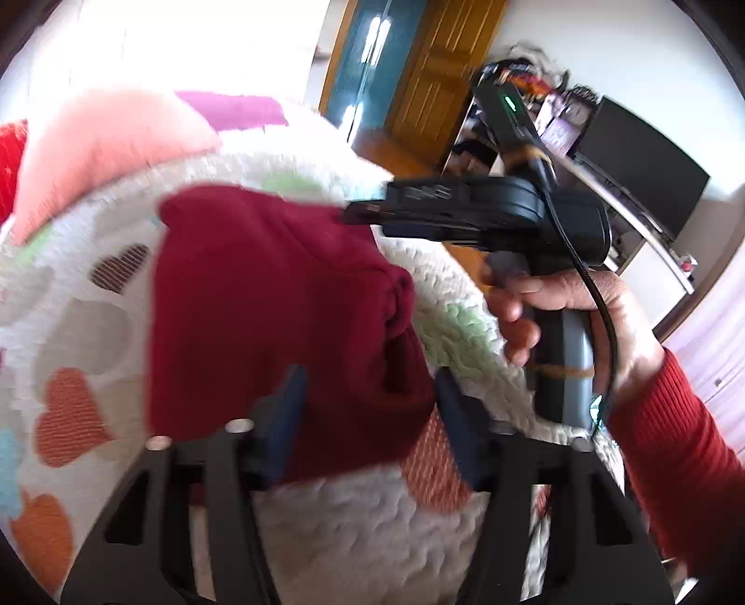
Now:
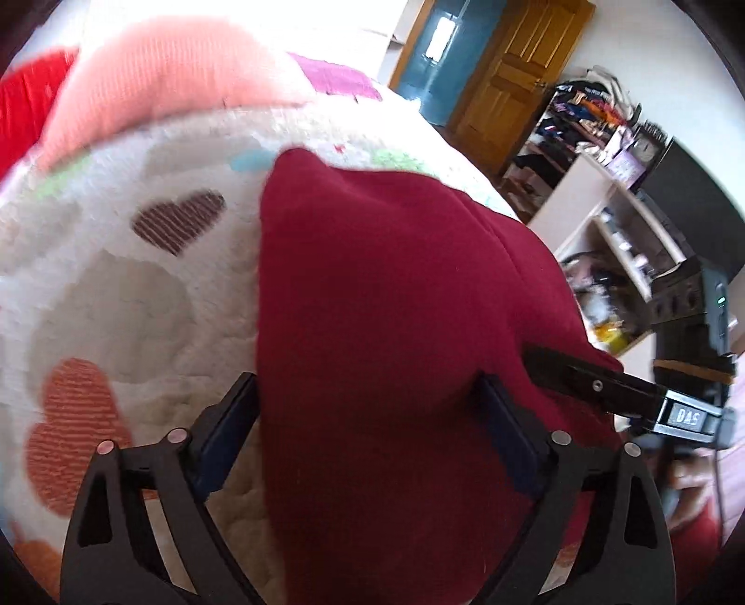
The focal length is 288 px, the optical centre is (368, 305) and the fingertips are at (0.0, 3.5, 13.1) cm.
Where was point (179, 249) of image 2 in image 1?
[120, 289]
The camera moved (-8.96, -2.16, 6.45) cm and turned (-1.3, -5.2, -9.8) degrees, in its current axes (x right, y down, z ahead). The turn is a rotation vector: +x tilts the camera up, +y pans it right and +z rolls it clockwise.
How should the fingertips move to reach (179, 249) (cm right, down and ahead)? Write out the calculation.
Same point in image 1: (120, 289)
Lens distortion: too large to triangulate
Depth by eye ≈ 15.6 cm
Right of the camera ≈ -12.4 cm
Down from the camera ≈ -3.7 cm
From the fingertips = (right, down, depth) − fingertips = (-12.4, -3.7, 15.6) − (0.0, 3.5, 13.1) = (-12.4, -7.2, 2.5) cm
Would closing now pinch that exact spot? no
